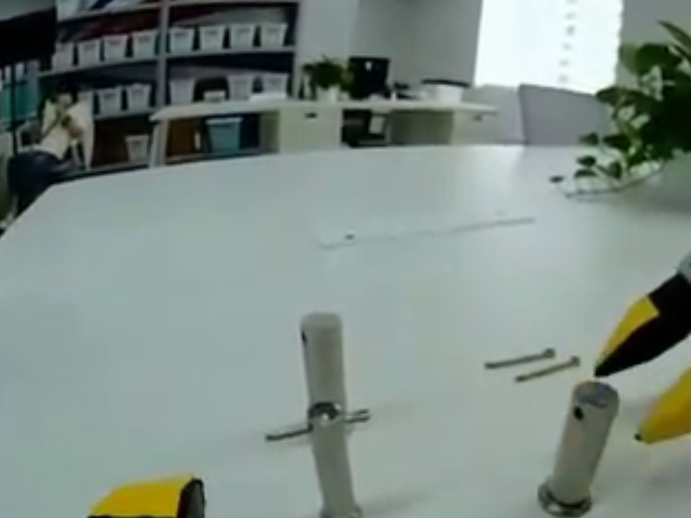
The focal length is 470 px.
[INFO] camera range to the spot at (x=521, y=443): 220 millimetres.
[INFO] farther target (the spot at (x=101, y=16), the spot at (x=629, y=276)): The spot at (x=101, y=16).
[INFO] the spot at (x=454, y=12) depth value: 4338 millimetres.
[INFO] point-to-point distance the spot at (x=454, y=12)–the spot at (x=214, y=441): 5015 millimetres.
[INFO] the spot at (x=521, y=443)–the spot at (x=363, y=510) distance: 92 millimetres.
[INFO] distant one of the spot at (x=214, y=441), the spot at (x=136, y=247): The spot at (x=136, y=247).
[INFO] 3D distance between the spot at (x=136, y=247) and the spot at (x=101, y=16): 5217 millimetres.
